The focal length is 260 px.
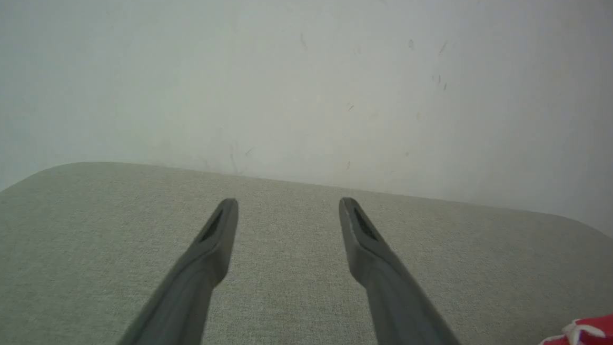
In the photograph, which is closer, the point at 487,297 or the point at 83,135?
the point at 487,297

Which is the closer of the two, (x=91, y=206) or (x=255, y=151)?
(x=91, y=206)

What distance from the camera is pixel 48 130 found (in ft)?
1.690

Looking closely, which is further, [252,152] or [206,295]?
[252,152]

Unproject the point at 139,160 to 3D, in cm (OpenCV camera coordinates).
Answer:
(-37.3, -2.5, 56.1)

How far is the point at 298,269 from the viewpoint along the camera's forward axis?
25.6cm

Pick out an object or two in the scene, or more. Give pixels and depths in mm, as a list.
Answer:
- white wall (299, 80): 502 mm

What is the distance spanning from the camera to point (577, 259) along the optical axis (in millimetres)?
370

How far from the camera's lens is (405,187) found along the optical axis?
0.636 m

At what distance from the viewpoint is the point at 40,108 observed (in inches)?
19.39

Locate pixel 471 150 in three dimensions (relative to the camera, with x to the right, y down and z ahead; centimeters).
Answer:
(37.6, -5.0, 59.9)

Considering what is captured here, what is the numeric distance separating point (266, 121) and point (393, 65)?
0.894ft

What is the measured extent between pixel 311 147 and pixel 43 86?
0.554 meters

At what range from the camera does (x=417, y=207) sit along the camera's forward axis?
16.85 inches

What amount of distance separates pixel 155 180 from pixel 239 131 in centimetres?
21.0

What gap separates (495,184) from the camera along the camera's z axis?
0.650m

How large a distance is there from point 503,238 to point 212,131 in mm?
545

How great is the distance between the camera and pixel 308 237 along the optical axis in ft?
0.994
